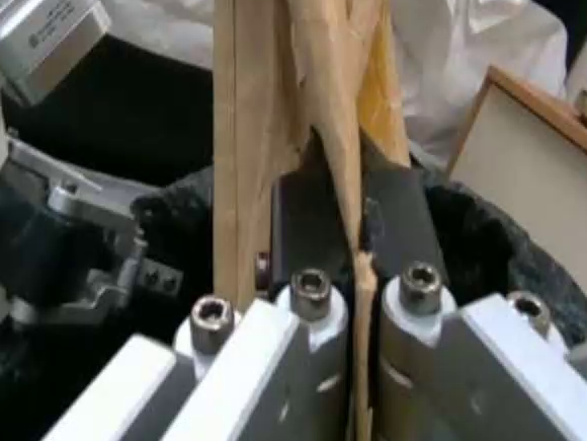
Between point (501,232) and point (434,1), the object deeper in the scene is point (434,1).
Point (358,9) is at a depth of 125mm.
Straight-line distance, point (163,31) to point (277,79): 428mm.
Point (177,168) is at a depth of 619mm.
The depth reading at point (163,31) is 521mm.
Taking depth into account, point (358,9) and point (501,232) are 134mm apart.
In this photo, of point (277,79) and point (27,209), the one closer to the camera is point (277,79).
